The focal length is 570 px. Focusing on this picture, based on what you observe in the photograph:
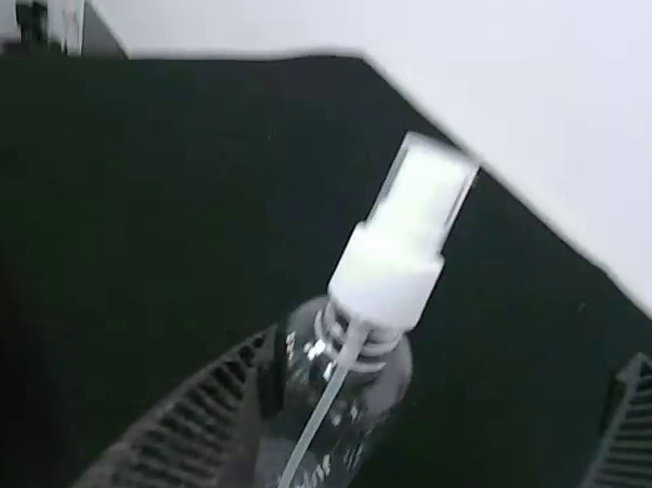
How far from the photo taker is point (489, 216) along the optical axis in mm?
359

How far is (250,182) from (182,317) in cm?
10.9

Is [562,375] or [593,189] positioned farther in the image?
[593,189]

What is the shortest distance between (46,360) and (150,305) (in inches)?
1.86

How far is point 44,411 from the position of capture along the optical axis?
20.9 cm

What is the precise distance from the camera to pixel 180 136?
35.6 centimetres

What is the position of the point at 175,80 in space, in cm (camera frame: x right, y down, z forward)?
(-10.4, -11.3, 39.9)

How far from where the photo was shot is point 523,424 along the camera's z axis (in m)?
0.26

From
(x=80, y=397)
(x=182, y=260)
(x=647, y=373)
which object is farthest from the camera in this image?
(x=182, y=260)

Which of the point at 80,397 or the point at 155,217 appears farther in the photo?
the point at 155,217

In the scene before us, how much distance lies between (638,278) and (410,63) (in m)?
0.25

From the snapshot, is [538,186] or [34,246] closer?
[34,246]

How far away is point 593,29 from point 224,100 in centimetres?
24.3

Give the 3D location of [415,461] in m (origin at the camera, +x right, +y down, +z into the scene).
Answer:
(0.036, 0.089, 0.230)

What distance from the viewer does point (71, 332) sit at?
0.775 feet

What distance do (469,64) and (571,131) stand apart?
3.91 inches

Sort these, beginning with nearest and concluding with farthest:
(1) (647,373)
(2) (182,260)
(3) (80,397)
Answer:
(1) (647,373) → (3) (80,397) → (2) (182,260)

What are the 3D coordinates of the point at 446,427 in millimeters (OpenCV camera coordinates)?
(52, 80, 245)

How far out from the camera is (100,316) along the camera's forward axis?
0.807ft

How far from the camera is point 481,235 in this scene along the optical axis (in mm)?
343

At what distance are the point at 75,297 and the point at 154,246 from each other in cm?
4.7

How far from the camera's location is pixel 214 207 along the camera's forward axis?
31.4 centimetres

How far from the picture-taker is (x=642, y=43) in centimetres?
33.3
